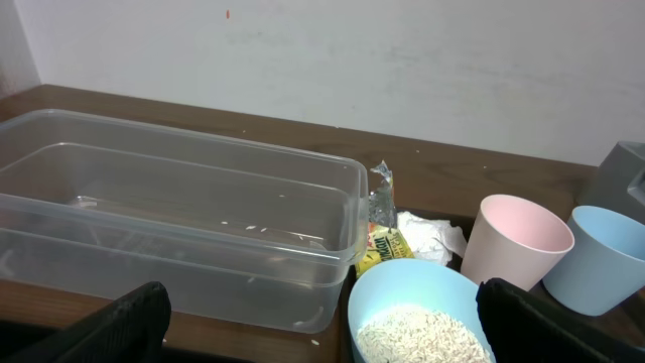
Input: Distance between end-effector fingertips and the light-blue cup at (x=597, y=276)? Roughly is fine.
Output: Approx. 30 cm.
